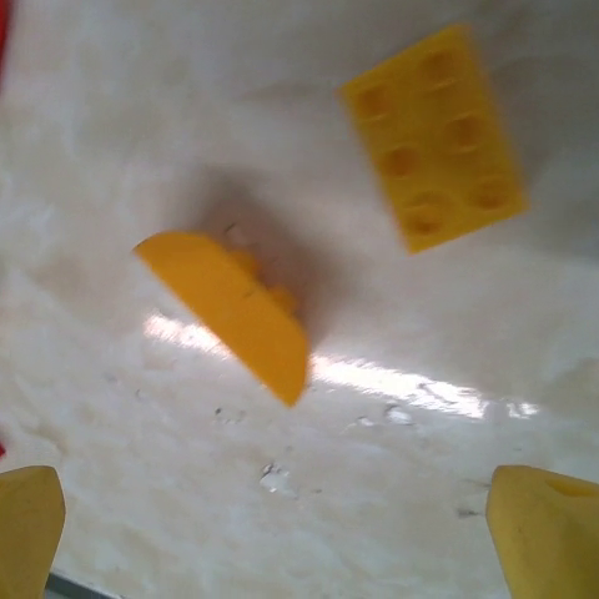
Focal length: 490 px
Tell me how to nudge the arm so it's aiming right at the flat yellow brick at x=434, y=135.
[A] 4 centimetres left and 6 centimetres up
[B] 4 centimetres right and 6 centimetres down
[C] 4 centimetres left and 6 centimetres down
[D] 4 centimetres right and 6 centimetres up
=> D
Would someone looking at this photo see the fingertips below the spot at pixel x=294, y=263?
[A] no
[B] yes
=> B
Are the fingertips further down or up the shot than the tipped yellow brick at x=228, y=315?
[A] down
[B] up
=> A
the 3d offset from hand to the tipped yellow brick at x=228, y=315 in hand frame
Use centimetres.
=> 1 centimetre left, 1 centimetre up and 6 centimetres forward
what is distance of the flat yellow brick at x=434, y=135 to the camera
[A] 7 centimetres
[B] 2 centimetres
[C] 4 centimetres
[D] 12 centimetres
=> D
